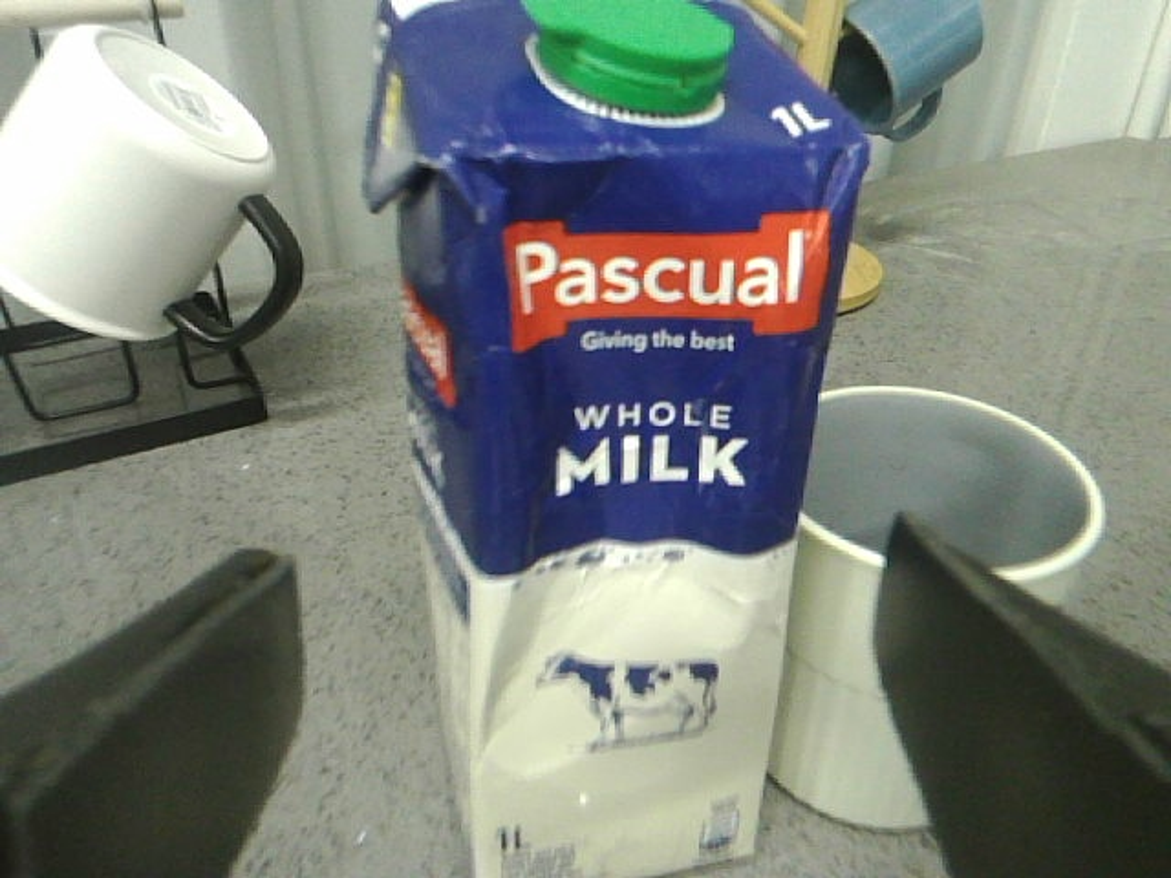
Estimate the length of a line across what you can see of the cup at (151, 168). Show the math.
Actual size ≈ 11.6 cm
Endpoints: (151, 41), (151, 337)
Size in pixels = 337 - 41 = 296 px
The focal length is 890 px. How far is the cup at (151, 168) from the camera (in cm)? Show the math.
Depth = focal length · actual size / size in pixels = 890 · 11.6 / 296 = 34.9 cm
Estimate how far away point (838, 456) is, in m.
0.255
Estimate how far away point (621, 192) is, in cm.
13.5
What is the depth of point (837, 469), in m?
0.256
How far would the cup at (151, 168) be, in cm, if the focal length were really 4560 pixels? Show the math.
Depth = focal length · actual size / size in pixels = 4560 · 11.6 / 296 = 178.7 cm
